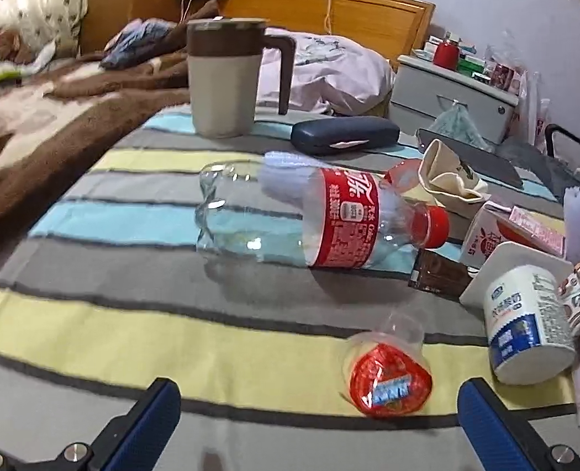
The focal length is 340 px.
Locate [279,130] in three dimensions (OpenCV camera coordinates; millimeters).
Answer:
(-14, -127, 397)

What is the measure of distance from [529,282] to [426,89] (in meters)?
0.964

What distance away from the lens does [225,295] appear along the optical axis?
0.609 feet

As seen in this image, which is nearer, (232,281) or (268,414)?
(268,414)

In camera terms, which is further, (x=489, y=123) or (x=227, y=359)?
(x=489, y=123)

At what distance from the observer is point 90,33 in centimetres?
173.3

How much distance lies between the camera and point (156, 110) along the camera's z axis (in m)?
0.494

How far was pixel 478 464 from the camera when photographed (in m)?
0.112

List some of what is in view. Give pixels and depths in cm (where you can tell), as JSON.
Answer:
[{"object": "lidded mug", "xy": [223, 74], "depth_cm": 32.3}, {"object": "red label", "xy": [323, 218], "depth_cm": 17.8}, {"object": "red foil lid", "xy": [386, 378], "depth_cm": 13.2}, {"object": "dark glasses case", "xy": [345, 135]}]

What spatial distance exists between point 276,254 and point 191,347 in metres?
0.077

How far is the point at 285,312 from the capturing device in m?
0.180

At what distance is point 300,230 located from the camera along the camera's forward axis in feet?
0.610

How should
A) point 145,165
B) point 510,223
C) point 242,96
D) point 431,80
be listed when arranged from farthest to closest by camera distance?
point 431,80
point 242,96
point 145,165
point 510,223

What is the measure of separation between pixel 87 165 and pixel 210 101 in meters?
0.170

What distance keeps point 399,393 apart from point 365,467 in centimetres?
3.5

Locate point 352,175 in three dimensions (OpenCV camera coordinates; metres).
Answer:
(0.035, -0.035, 0.190)

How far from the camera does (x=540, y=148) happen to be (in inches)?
38.66

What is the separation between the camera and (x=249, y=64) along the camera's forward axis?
0.325 metres
